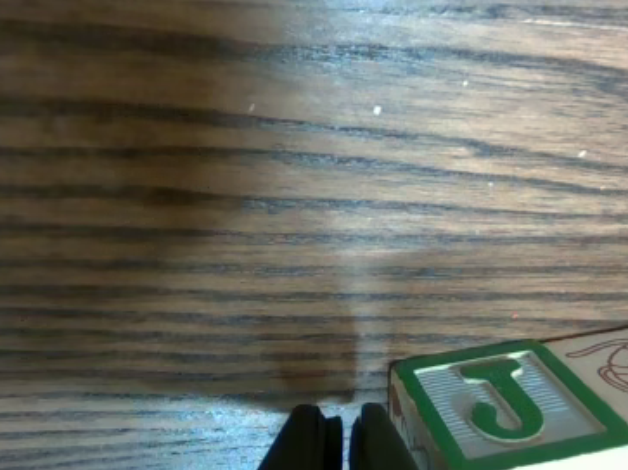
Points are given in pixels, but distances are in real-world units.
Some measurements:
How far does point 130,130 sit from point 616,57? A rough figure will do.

About 0.08 meters

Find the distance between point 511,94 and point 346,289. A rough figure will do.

About 0.04 meters

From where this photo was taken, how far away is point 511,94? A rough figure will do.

About 0.09 meters

